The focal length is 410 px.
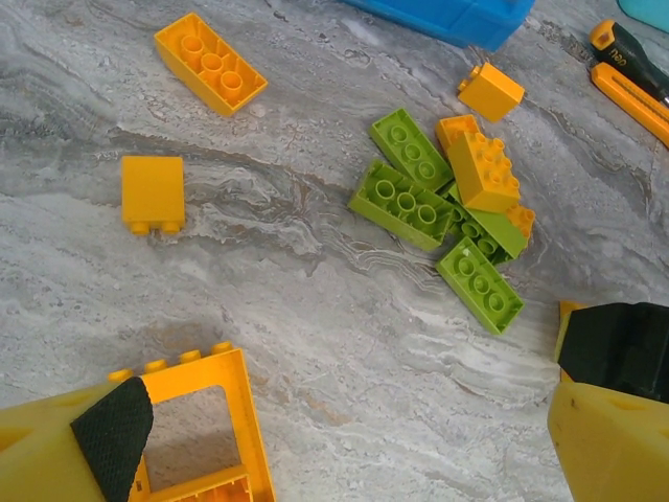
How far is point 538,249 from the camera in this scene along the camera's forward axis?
318mm

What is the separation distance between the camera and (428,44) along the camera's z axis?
13.29 inches

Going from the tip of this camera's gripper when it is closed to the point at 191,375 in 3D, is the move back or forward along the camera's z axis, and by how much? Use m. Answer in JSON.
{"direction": "forward", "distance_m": 0.110}

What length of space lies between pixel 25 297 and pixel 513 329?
0.980 feet

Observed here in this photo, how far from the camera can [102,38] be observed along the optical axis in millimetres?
253

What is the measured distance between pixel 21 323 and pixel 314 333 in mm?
151

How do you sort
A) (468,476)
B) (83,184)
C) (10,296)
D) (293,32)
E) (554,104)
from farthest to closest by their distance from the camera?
(554,104), (293,32), (468,476), (83,184), (10,296)

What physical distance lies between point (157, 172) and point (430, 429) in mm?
223

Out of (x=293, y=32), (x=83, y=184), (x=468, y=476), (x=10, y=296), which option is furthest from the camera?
(x=293, y=32)

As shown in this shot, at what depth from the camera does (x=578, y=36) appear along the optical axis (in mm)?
404

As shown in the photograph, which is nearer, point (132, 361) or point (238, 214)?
point (132, 361)

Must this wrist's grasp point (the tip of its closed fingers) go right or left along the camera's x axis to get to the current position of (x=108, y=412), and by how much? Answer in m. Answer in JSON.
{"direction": "left", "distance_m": 0.047}

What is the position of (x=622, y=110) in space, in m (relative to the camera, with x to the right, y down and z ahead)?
(0.276, -0.138, 0.396)

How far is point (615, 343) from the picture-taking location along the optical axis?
233mm

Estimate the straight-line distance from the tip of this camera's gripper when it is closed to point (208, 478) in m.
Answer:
0.138

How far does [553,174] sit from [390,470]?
0.267 meters

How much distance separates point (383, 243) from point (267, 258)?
0.079 meters

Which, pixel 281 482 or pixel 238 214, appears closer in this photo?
pixel 281 482

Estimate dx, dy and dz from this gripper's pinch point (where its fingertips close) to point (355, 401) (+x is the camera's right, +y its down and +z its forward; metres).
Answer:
(0.008, 0.054, 0.152)

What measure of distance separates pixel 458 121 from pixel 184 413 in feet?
0.880

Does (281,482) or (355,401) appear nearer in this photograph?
(281,482)

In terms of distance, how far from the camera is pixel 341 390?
244 millimetres

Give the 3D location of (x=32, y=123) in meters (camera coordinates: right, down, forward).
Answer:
(-0.172, -0.072, 0.228)

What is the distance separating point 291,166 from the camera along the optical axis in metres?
0.271

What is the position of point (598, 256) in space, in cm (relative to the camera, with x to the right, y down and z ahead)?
(21.4, 0.4, 33.6)

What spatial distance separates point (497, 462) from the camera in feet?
0.861

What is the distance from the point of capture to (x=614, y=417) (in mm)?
71
